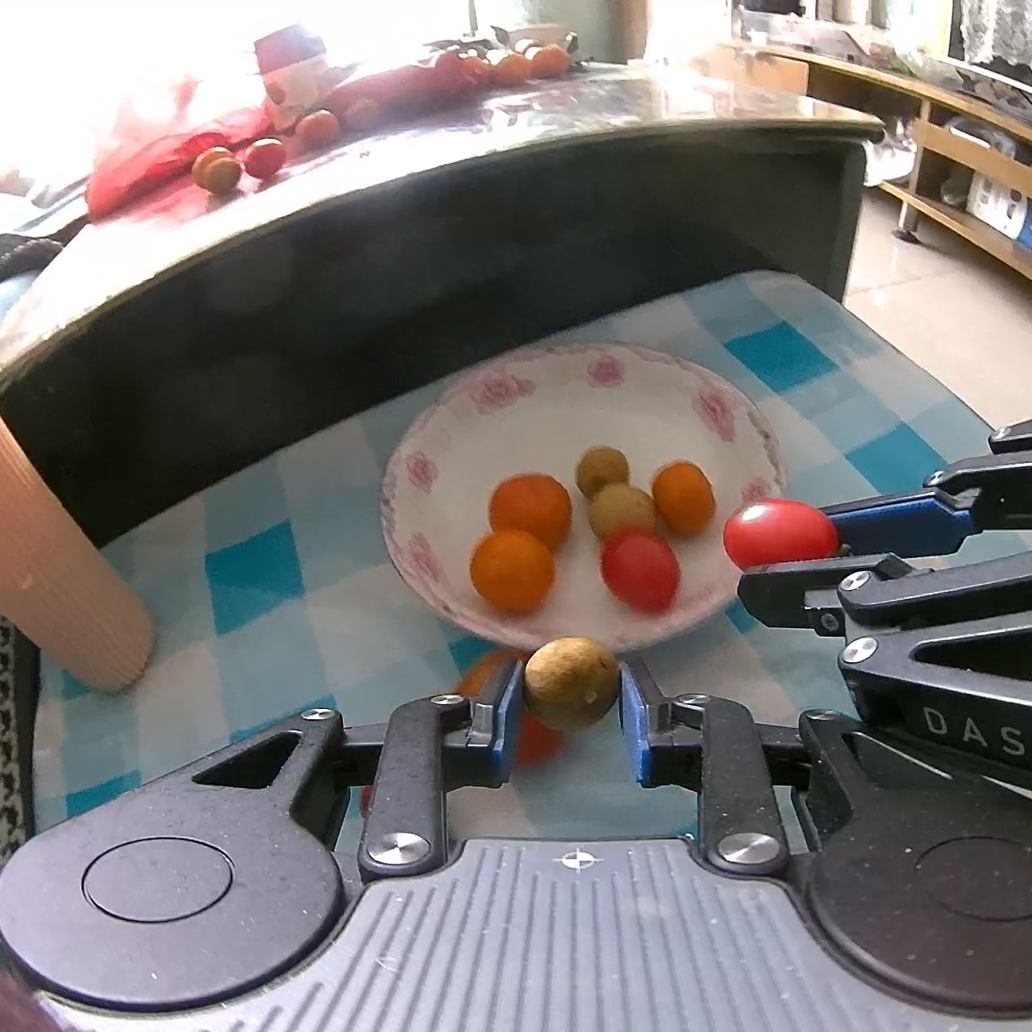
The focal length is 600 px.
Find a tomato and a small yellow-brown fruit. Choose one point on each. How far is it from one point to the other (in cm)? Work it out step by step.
Tomato: pixel (638, 564), depth ≈ 22.9 cm
Small yellow-brown fruit: pixel (571, 675), depth ≈ 14.6 cm
Difference across the image ≈ 3.5 cm
Depth difference = 22.9 - 14.6 = 8.3 cm
Straight-line distance = √(difference across the image² + depth difference²) = √(3.5² + 8.3²) = 9.0 cm
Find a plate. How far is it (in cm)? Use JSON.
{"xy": [528, 410], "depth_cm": 31.4}
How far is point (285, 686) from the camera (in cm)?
23.8
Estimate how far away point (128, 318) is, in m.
0.212
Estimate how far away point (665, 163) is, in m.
0.297
